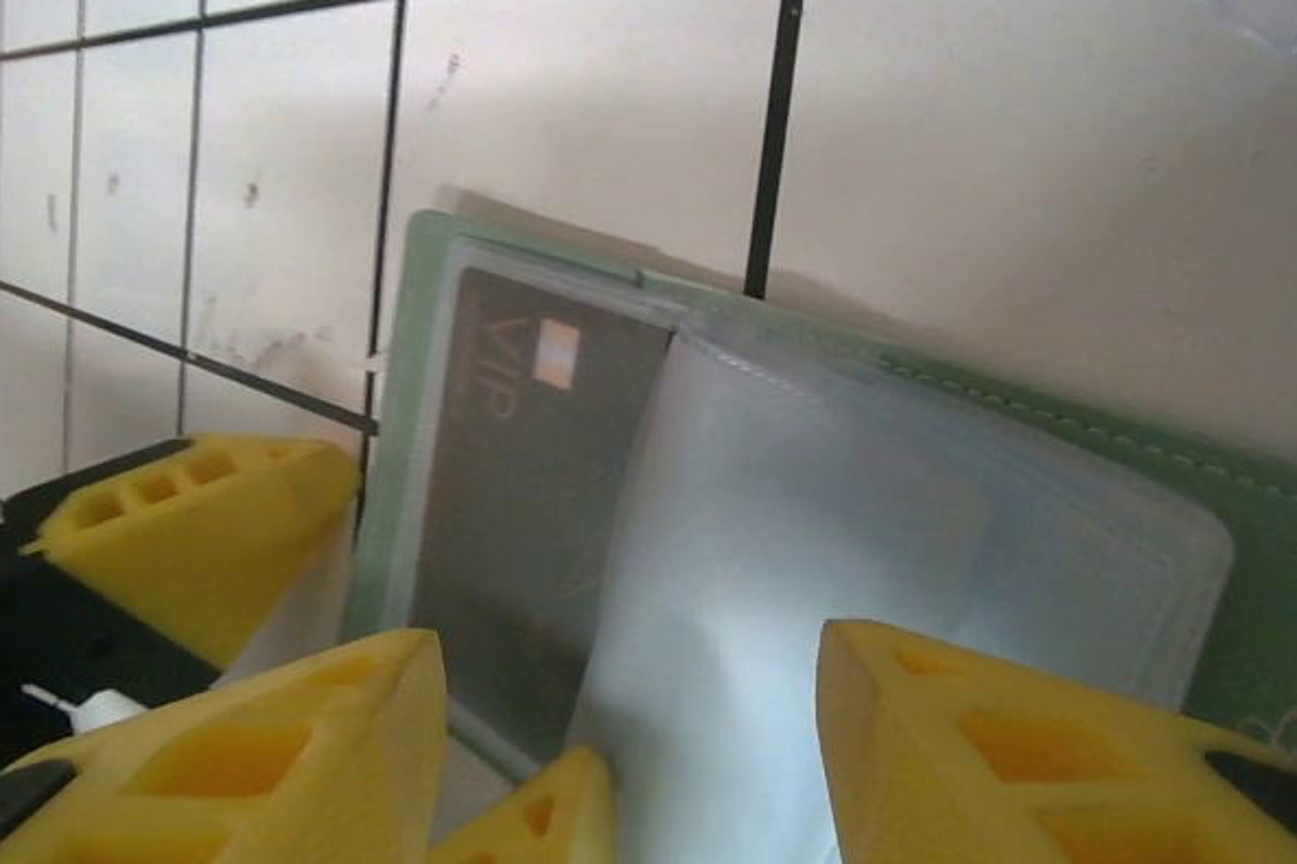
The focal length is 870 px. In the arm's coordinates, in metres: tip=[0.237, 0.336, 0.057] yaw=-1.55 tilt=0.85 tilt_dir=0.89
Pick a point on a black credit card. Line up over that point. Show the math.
Black credit card: at (550, 370)
Where the gripper would land: (807, 600)
Gap right in the image ≈ -0.049 m
Gap up in the image ≈ 0.034 m
Image right, in the arm's axes = (cos(yaw), sin(yaw)) = (cos(-1.55), sin(-1.55)) = (0.021, -1.000)
Image up, in the arm's axes = (-sin(yaw), cos(yaw)) = (1.000, 0.021)
Move = gap right × image right + gap up × image up = -0.049 × (0.021, -1.000) + 0.034 × (1.000, 0.021) = (0.033, 0.050) m
Goal = tip + move = (0.237, 0.336) + (0.033, 0.050) = (0.270, 0.386) m
Distance to move = √(0.033² + 0.050²) = 0.060 m
Already lined up (within 0.02 m)? 0.060 ≥ 0.02, so no
